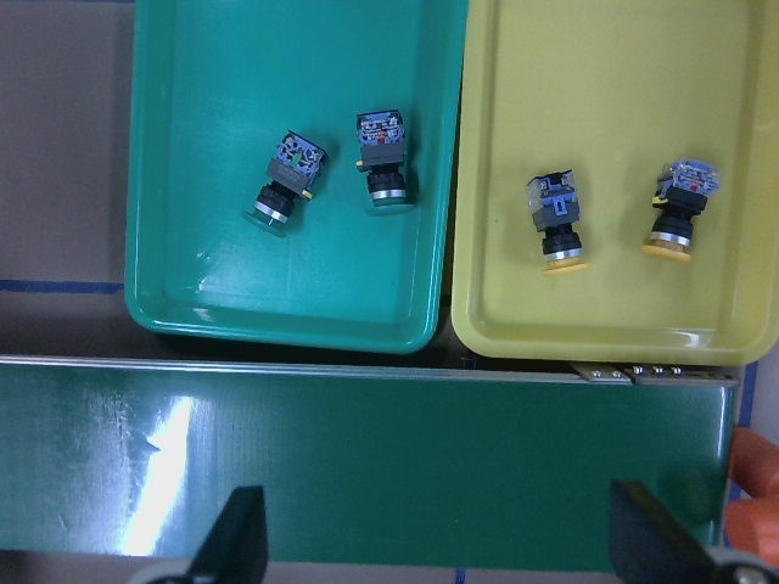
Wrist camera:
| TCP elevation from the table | 30.7 cm |
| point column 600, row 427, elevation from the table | 4.9 cm |
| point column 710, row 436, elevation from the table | 4.4 cm |
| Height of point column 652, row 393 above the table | 4.7 cm |
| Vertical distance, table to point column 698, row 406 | 4.5 cm |
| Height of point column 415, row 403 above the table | 5.6 cm |
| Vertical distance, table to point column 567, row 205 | 1.9 cm |
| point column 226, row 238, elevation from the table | 0.0 cm |
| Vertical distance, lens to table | 46.0 cm |
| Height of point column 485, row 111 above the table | 0.0 cm |
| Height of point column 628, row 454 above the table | 4.8 cm |
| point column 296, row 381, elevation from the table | 5.9 cm |
